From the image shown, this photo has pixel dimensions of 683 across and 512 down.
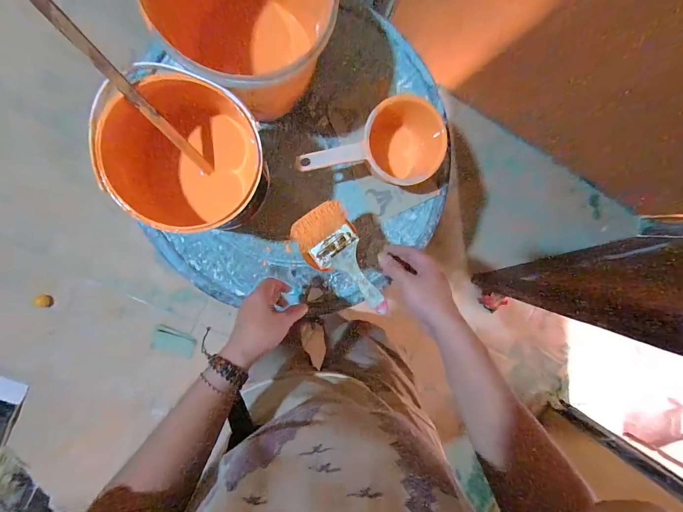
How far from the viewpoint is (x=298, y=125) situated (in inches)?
21.73

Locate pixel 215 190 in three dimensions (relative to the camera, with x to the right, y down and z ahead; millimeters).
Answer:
(-187, -97, 468)

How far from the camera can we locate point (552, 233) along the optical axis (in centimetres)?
119.8

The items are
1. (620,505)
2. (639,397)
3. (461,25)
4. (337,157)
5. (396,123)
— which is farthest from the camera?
(639,397)

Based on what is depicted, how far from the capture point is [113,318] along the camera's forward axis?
41.72 inches

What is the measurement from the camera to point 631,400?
1.547 m

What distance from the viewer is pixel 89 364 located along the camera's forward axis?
1.013 m

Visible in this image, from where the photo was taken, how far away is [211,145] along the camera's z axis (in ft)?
1.517

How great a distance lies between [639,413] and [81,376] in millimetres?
2344

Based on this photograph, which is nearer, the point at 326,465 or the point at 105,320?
the point at 326,465

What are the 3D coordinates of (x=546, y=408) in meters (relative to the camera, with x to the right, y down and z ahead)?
(0.830, 0.619, 1.286)

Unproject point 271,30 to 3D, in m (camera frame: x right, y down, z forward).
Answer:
(-0.115, -0.372, 0.522)

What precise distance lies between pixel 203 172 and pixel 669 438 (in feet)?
7.131

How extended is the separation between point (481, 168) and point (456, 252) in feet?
1.134

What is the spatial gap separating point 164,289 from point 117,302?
147 mm

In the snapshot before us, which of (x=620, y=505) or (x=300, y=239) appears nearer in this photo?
(x=620, y=505)

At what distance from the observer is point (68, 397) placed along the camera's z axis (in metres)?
0.985

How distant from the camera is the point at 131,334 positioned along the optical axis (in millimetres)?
1079

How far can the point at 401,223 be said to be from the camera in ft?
1.970

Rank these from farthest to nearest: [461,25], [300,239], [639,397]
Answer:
[639,397], [461,25], [300,239]

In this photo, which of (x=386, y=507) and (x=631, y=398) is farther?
(x=631, y=398)

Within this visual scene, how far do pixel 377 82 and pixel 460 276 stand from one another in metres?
0.936

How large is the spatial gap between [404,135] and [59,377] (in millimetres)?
1184
